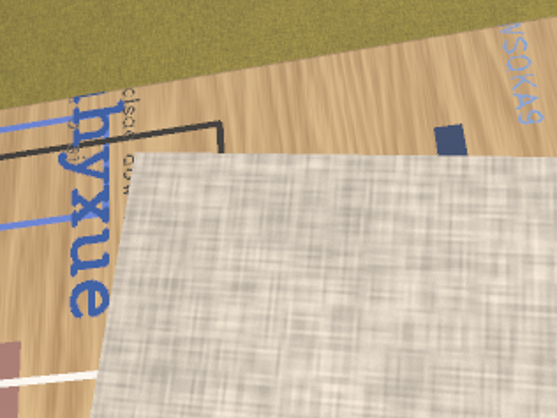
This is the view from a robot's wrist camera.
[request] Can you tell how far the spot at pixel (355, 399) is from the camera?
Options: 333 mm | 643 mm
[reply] 333 mm
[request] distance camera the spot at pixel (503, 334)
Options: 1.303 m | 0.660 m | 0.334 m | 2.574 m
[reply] 0.334 m
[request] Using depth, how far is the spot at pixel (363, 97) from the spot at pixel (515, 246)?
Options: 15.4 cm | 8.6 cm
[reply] 8.6 cm
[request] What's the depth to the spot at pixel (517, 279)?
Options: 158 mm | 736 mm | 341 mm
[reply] 341 mm
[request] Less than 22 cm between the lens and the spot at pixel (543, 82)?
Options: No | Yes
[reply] No
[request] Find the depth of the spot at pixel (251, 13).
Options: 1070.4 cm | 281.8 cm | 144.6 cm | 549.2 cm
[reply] 144.6 cm
